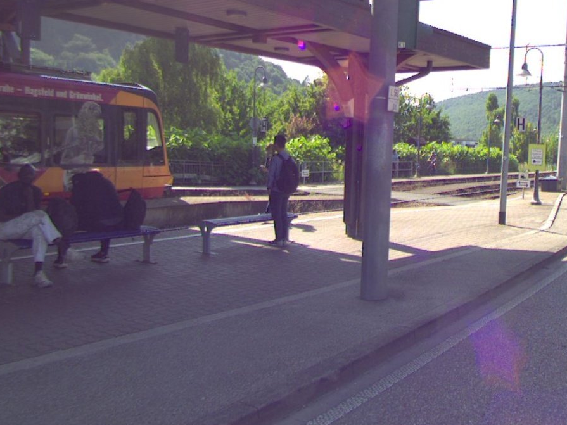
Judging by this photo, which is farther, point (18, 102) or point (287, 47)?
point (18, 102)

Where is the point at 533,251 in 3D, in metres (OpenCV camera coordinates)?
(3.91, 0.60, 9.49)

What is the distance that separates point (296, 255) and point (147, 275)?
2.25 meters

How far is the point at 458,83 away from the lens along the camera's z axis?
114 feet

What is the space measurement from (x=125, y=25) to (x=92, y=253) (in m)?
2.97

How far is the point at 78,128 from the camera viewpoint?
16084mm

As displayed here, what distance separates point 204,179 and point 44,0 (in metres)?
20.9

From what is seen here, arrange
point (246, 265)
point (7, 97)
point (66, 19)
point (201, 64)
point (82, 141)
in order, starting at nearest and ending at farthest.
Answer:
point (66, 19), point (246, 265), point (7, 97), point (82, 141), point (201, 64)

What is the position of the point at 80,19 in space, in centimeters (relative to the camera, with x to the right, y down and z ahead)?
(-215, -200, 700)

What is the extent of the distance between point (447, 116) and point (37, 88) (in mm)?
64436

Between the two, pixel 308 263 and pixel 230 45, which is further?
pixel 230 45

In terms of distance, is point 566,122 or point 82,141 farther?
point 566,122

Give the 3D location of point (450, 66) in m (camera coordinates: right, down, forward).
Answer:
(3.26, -2.73, 11.79)

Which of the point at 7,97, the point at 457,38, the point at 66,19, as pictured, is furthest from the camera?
the point at 7,97

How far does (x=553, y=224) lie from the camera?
1405cm

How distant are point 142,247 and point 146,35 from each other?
2.72 meters

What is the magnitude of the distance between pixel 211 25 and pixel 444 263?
465cm

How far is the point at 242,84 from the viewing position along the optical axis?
55.5m

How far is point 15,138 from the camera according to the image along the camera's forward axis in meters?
17.4

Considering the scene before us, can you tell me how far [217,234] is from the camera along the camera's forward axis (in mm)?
11068

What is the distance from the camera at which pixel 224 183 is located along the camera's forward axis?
91.5 feet

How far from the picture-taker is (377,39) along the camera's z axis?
6.05 meters

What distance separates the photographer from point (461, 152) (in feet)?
180
